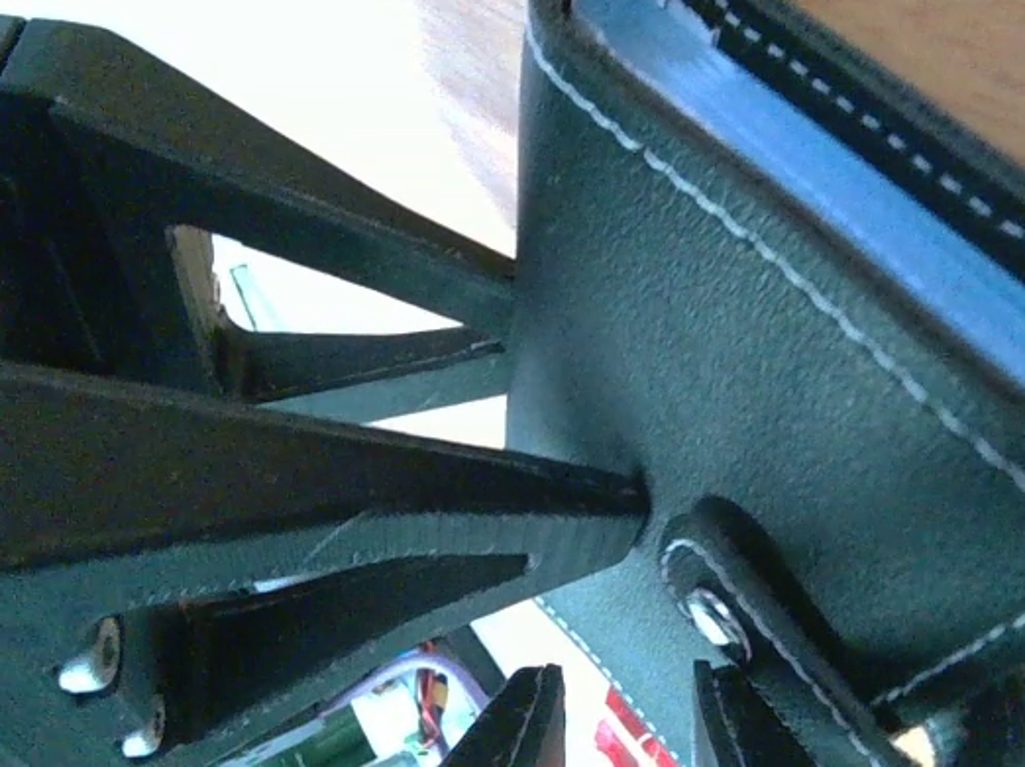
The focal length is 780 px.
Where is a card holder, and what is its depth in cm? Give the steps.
Position in the image: (713, 340)
Edges: (882, 71), (882, 726)
Apparent size = 726 − 71 = 655 px
Real size ≈ 5.9 cm
Distance = focal length × real size / apparent size = 780 × 5.9 / 655 = 7.0 cm
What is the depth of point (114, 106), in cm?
9.0
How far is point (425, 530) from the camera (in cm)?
8.3
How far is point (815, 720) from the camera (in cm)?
7.8
